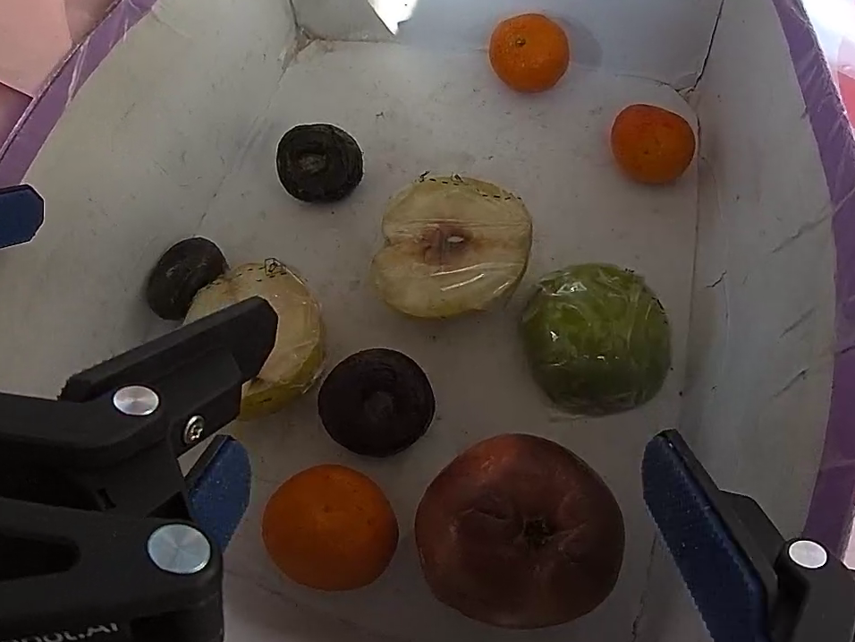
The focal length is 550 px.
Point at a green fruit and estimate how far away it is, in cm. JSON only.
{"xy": [596, 339], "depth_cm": 18.7}
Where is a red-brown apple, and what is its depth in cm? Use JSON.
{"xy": [522, 530], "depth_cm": 14.1}
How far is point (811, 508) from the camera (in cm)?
8.9
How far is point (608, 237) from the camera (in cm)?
23.7
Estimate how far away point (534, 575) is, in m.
0.135
